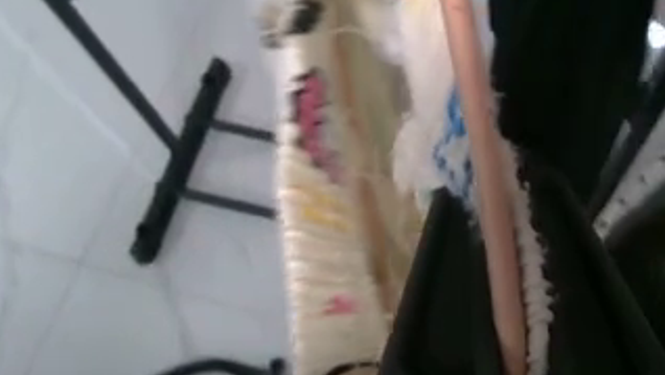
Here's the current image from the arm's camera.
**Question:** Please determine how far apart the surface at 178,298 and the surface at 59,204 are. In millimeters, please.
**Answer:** Somewhere around 297 millimeters.

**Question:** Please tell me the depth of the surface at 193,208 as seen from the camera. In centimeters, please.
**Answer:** I'd say 129.4 centimeters.

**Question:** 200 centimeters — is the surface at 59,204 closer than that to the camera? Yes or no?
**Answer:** Yes.

